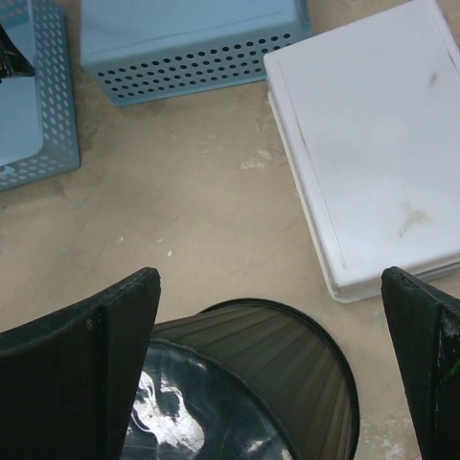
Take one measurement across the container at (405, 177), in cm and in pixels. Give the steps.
Physical span ~ 28.4 cm
Opposite edges: (349, 24), (440, 276)
Span in pixels = sqrt((440 - 349)**2 + (276 - 24)**2) = 268 px
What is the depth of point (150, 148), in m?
0.507
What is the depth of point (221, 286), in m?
0.456
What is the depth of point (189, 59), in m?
0.456
